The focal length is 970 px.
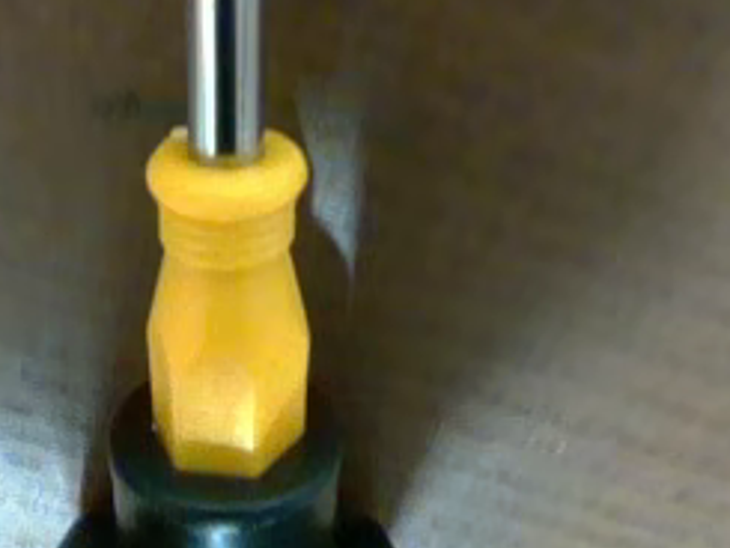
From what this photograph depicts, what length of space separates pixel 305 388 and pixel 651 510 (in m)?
0.04

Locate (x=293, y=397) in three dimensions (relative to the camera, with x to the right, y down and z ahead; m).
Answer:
(-0.006, 0.010, 0.076)

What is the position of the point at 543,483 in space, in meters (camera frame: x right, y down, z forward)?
(0.017, 0.020, 0.096)

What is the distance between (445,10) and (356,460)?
4.4 centimetres

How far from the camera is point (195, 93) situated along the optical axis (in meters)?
0.07

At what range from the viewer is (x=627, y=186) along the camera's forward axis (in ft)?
0.25

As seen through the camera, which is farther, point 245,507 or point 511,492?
point 511,492

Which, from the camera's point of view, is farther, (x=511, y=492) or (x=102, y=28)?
(x=511, y=492)

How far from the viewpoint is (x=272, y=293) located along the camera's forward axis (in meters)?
0.07

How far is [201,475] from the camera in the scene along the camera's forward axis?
0.08m

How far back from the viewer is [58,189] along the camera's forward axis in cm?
7.2

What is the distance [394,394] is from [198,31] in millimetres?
39

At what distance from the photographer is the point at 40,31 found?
0.07 m

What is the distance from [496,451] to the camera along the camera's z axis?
9.3cm

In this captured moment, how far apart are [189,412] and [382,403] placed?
0.02 meters

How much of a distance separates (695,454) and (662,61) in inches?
1.62

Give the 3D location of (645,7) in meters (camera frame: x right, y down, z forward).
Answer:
(0.019, -0.019, 0.069)

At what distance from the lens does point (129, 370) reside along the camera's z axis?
0.08 metres

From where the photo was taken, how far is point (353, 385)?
87 millimetres

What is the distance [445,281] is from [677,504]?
0.04 metres
